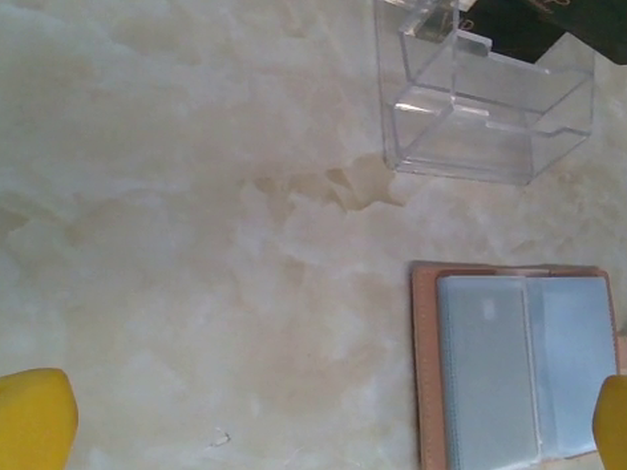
Q: So how far away from us is pixel 443,234 in this picture?
A: ~27.0 centimeters
Q: Find the depth of pixel 490,29.
A: ~25.4 centimeters
Q: Does pixel 270,319 fall at a range of less than 40 centimeters from the camera?
A: Yes
Q: Could you tell me how far apart pixel 443,234 and pixel 490,29 really are?
A: ~10.6 centimeters
Q: What distance separates pixel 518,146 from pixel 466,63?
A: ~5.9 centimeters
Q: Give me the depth of pixel 179,234.
A: ~20.3 centimeters
Q: Find the depth of pixel 21,230.
A: ~17.7 centimeters
